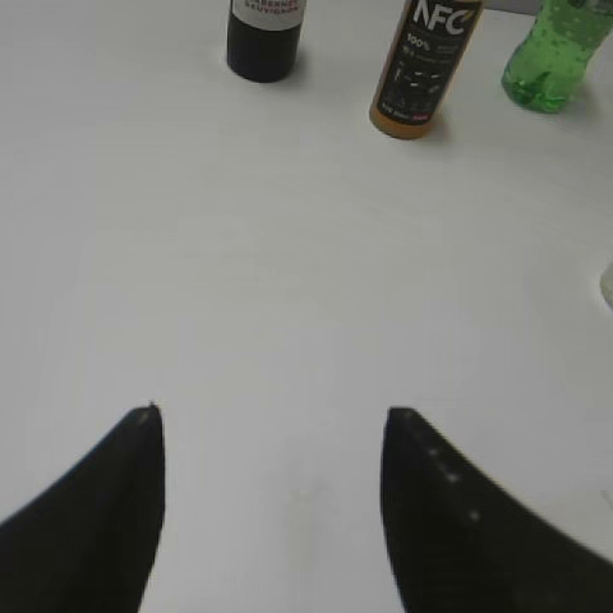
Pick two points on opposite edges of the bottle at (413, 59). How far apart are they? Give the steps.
Physical size ≈ 4.8 cm
Endpoints: (390, 52), (452, 73)
Apparent size = √((452 − 390)² + (73 − 52)²) = 65 px
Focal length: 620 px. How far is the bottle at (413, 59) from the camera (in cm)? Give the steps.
Distance from the camera = focal length × physical size / apparent size = 620 × 4.8 / 65 = 45.8 cm
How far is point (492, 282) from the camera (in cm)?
43.1
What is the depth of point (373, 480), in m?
0.34
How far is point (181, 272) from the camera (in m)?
0.41
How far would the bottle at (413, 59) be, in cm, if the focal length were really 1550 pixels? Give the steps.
Distance from the camera = focal length × physical size / apparent size = 1550 × 4.8 / 65 = 114.5 cm
